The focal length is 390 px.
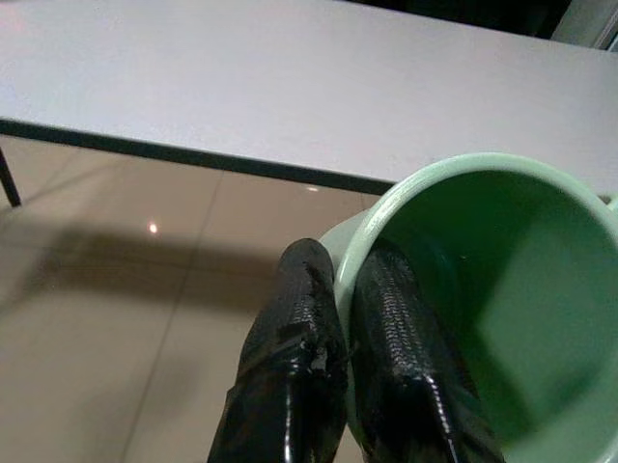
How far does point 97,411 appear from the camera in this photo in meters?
0.78

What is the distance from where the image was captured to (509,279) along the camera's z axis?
0.12 metres

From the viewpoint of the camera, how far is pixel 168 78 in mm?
380

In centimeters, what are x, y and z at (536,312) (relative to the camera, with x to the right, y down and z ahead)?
(6.5, 2.4, 11.2)

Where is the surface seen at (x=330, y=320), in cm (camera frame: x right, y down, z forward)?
(0.4, 1.5, 6.3)

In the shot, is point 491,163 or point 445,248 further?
point 445,248

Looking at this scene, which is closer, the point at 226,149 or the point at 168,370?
the point at 226,149

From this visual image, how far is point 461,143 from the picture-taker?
14.95 inches

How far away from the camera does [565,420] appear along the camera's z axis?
0.10m

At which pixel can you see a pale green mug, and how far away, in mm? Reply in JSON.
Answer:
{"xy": [492, 290], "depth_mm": 127}

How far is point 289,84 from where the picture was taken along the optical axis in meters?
0.42

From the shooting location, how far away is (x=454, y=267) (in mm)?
138

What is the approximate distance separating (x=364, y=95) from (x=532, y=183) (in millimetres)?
366

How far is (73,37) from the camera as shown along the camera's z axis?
1.392ft

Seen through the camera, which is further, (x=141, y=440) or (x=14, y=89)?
(x=141, y=440)

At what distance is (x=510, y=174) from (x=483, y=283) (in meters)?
0.06

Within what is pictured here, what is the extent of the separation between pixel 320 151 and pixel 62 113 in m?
0.20

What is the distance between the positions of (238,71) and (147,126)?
5.98 inches
